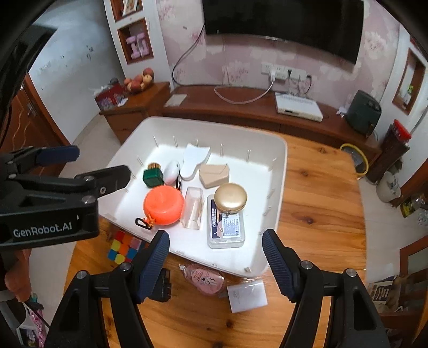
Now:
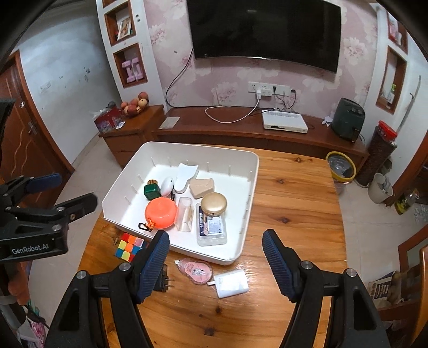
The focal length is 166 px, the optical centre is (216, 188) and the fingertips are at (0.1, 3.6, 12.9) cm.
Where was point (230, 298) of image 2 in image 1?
[245, 312]
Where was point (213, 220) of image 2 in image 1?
[229, 218]
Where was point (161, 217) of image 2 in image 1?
[163, 211]
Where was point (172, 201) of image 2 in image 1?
[177, 191]
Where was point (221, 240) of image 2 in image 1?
[238, 244]
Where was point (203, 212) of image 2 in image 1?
[216, 208]
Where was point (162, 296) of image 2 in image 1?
[164, 305]
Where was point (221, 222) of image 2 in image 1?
[239, 221]
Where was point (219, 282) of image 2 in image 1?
[233, 295]
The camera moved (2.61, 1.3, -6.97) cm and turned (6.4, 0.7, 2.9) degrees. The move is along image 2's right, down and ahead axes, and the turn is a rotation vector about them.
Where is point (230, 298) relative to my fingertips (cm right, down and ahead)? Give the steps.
Same point in image 1: (245, 312)
Lens distortion: too large to triangulate
Depth ~ 25.9 cm
Right of the camera ~ 2.6 cm
Down from the camera ~ 20.3 cm
Offset = (right, down, depth) - fingertips = (2.6, 20.3, 25.9) - (0.1, 3.6, 12.9) = (2.5, 16.7, 13.0) cm
Between the fingers? no
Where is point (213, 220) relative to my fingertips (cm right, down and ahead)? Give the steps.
Same point in image 1: (229, 218)
Lens distortion: small
Without the rotation = (229, 218) rotated by (-6.4, -0.7, -2.9) degrees = (229, 237)
Shift in y = 237 - 220 = 17 px
Pixels from centre = 237 - 188 = 49 px
Depth = (focal length * move down - pixels from centre * move ahead) / shift = (166 * 1.3 - 49 * (-6.97)) / 17 = (215.8 - (-341.53)) / 17 = 557.33 / 17 = 32.8 cm
Right of the camera = (x - centre x) * depth / focal length = (213 - 216) * 32.8 / 166 = -0.6 cm
Down from the camera = (y - centre y) * depth / focal length = (220 - 188) * 32.8 / 166 = 6.3 cm
Offset = (right, down, depth) - fingertips = (-0.6, 6.3, 32.8) - (0.1, 3.6, 12.9) = (-0.7, 2.7, 19.9) cm
Between the fingers? no
